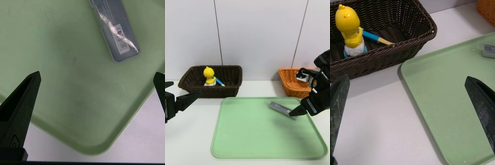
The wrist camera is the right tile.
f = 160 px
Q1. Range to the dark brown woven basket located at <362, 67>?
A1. 33.6 cm

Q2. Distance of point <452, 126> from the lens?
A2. 32.2 cm

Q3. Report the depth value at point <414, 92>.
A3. 35.9 cm

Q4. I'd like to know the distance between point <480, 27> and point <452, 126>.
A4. 33.6 cm

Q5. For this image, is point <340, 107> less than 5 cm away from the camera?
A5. no

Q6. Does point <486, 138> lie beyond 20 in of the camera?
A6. no

